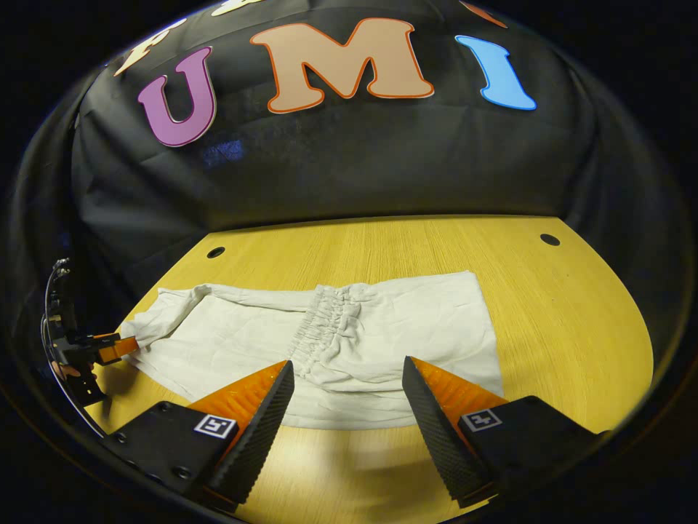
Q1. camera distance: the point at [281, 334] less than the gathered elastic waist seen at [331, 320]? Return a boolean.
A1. False

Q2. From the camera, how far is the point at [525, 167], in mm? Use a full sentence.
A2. Along the camera's viewing axis, the point at [525, 167] is 430 mm out.

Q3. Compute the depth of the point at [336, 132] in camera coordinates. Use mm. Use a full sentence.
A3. From the lens, the point at [336, 132] is about 443 mm away.

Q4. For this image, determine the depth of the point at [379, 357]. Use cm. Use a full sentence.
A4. In this image, the depth of the point at [379, 357] is roughly 24.2 cm.

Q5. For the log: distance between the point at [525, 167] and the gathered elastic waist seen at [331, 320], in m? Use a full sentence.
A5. Between the point at [525, 167] and the gathered elastic waist seen at [331, 320], the distance is 0.623 m.

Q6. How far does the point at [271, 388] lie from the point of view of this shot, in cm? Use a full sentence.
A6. Seen from the camera, the point at [271, 388] lies at a depth of 10.4 cm.

